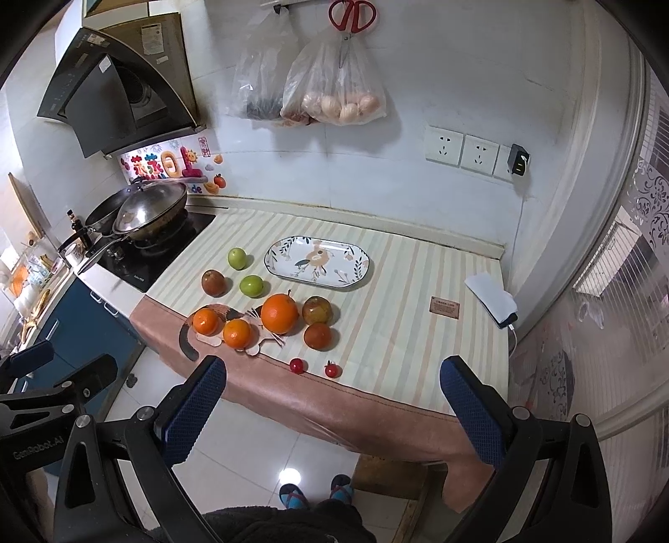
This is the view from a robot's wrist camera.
Comparing the spot at pixel column 532, row 283 and the spot at pixel column 427, row 478, the more distant object is the spot at pixel column 427, row 478.
The spot at pixel column 375, row 71 sits 41.9cm from the camera.
The distance separating the oval patterned plate at column 317, row 262 and the spot at pixel column 158, row 148 is roughly 89.8cm.
Ranking the spot at pixel column 346, row 93 and the oval patterned plate at column 317, row 262 by depth, the farther comes out as the oval patterned plate at column 317, row 262.
The spot at pixel column 532, row 283 lies at a distance from the spot at pixel column 289, row 154 of about 77.3cm.
